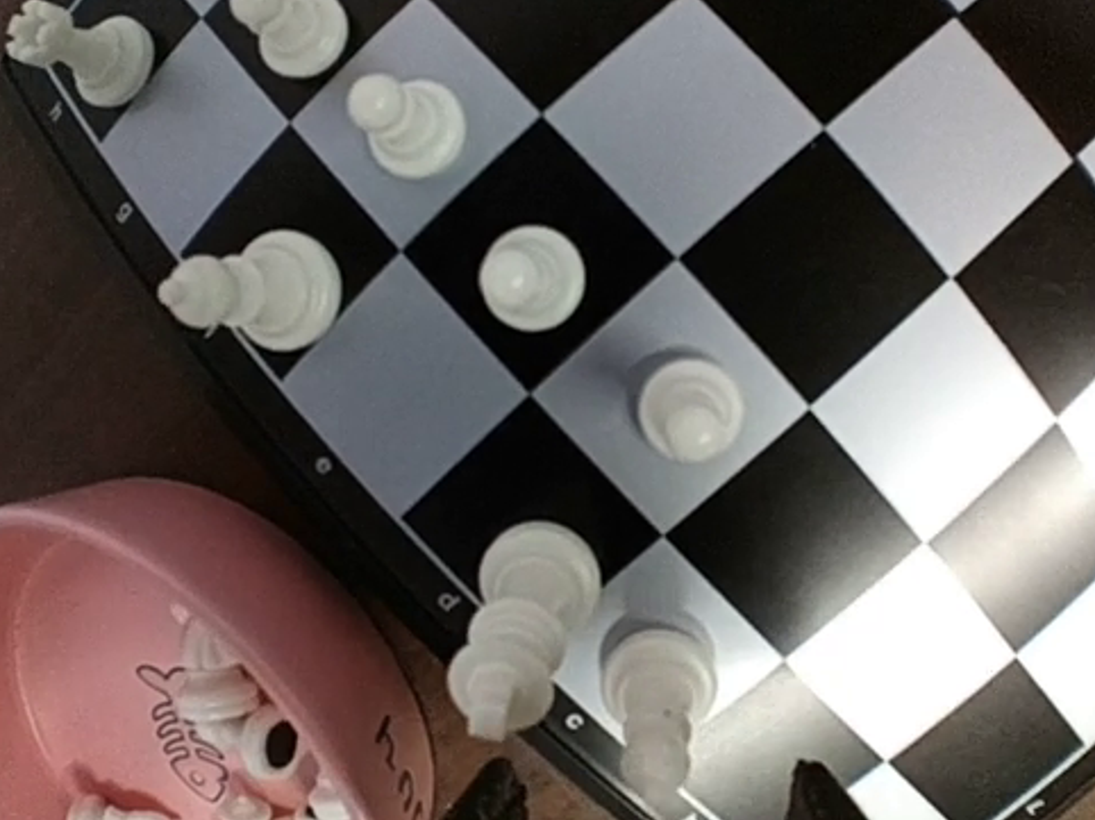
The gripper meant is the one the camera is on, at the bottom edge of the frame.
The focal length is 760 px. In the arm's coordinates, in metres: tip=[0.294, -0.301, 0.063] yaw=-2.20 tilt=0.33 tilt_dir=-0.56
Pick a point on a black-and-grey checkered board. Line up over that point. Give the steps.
Black-and-grey checkered board: pixel (955, 135)
Where the gripper would land: (659, 779)
Error right in the image ≈ 0.047 m
Error up in the image ≈ 0.094 m
Image right, in the arm's axes = (cos(yaw), sin(yaw)) = (cos(-2.20), sin(-2.20)) = (-0.589, -0.808)
Image up, in the arm's axes = (-sin(yaw), cos(yaw)) = (0.808, -0.589)
Move = error right * image right + error up * image up = 0.047 * (-0.589, -0.808) + 0.094 * (0.808, -0.589) = (0.048, -0.093) m
Goal = tip + move = (0.294, -0.301) + (0.048, -0.093) = (0.342, -0.394) m
Distance to move = sqrt(0.048^2 + (-0.093)^2) = 0.105 m
Lined up before moving (within 0.02 m)? 0.105 >= 0.02, so no
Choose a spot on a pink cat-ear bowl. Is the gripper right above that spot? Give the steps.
Pink cat-ear bowl: pixel (46, 612)
Where the gripper would land: (659, 779)
Error right in the image ≈ -0.146 m
Error up in the image ≈ -0.001 m
Image right, in the arm's axes = (cos(yaw), sin(yaw)) = (cos(-2.20), sin(-2.20)) = (-0.589, -0.808)
Image up, in the arm's axes = (-sin(yaw), cos(yaw)) = (0.808, -0.589)
Move = error right * image right + error up * image up = -0.146 * (-0.589, -0.808) + (-0.001) * (0.808, -0.589) = (0.085, 0.119) m
Goal = tip + move = (0.294, -0.301) + (0.085, 0.119) = (0.379, -0.182) m
Distance to move = sqrt(0.085^2 + 0.119^2) = 0.146 m
Lined up (within 0.02 m)? 0.146 >= 0.02, so no
